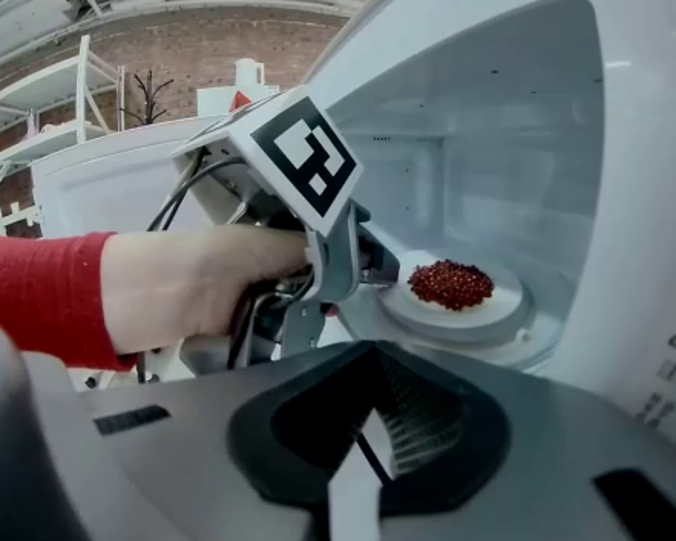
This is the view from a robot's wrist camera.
Seen from the camera, point (406, 189) lies at a depth of twelve inches.
The distance of point (246, 319) from point (380, 158) is about nine inches.
From where the picture was taken, point (246, 319) is about five inches away.
Between point (226, 54) and point (238, 340), the distance is eighty-eight inches.
Point (238, 340) lies at roughly five inches from the camera.
